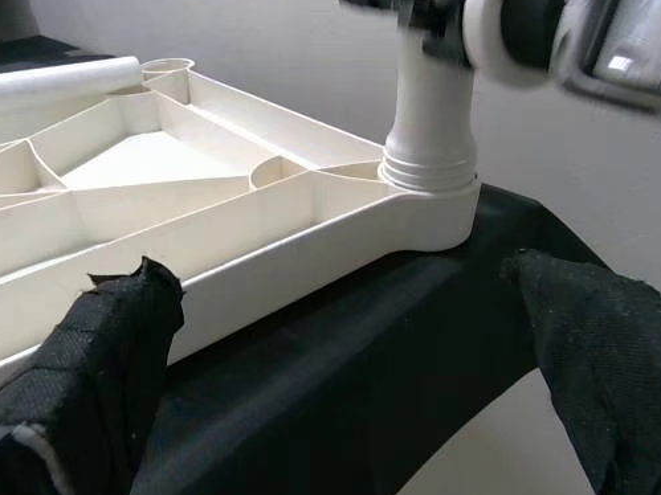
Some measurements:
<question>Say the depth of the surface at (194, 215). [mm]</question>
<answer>Around 271 mm.</answer>
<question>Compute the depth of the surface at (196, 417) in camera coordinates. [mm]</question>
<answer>Around 224 mm.</answer>
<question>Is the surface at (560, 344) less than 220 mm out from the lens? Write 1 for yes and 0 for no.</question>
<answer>1</answer>
